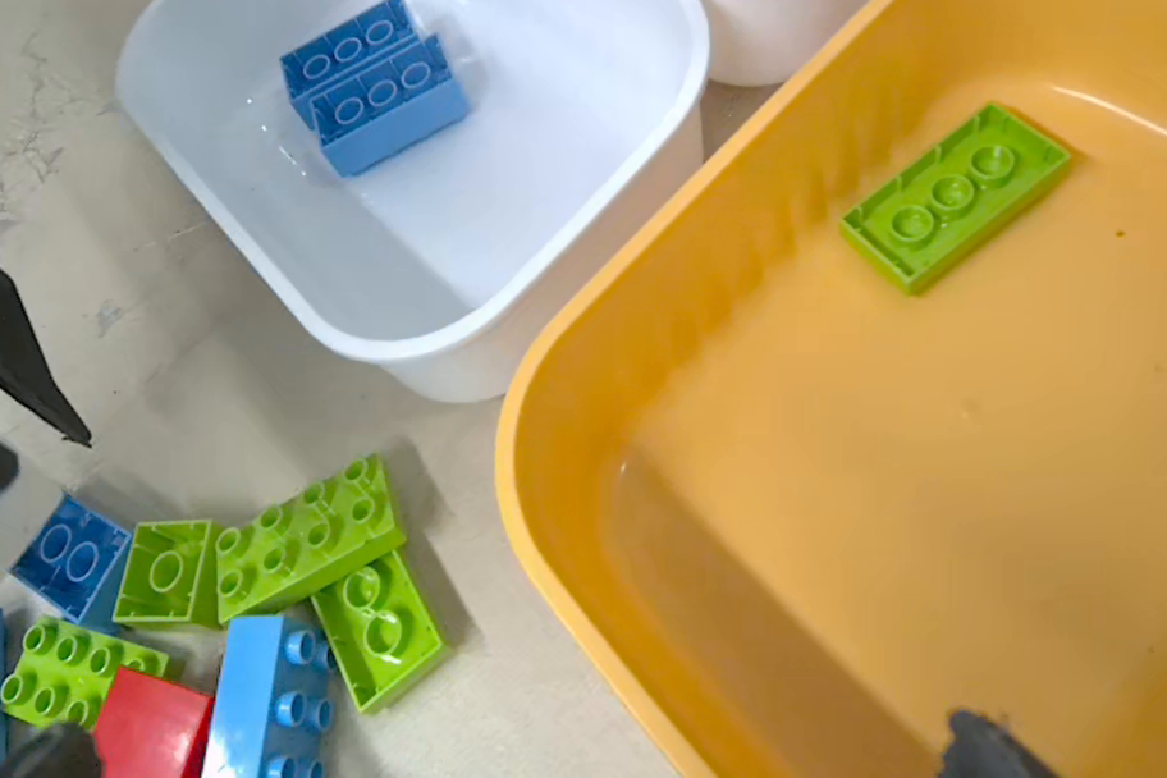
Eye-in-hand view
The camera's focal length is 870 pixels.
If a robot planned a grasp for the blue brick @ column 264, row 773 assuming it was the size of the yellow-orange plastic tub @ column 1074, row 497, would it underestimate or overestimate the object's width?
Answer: overestimate
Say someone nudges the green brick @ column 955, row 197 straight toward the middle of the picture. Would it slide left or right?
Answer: left
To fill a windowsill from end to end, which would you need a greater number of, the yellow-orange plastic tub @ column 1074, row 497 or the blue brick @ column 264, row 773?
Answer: the blue brick
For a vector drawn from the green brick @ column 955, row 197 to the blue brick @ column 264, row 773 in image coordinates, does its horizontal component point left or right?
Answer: left
